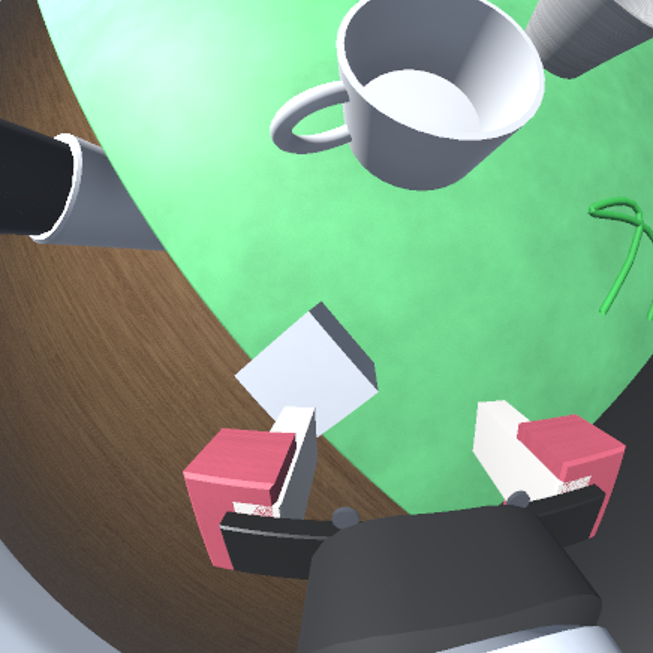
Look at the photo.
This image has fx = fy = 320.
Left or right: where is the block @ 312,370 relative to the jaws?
Left
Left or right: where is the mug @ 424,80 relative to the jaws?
Right
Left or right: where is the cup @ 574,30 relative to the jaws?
Right
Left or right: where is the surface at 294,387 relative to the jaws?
Left
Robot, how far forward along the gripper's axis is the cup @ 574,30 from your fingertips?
1.3 centimetres
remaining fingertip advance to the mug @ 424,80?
6.5 centimetres
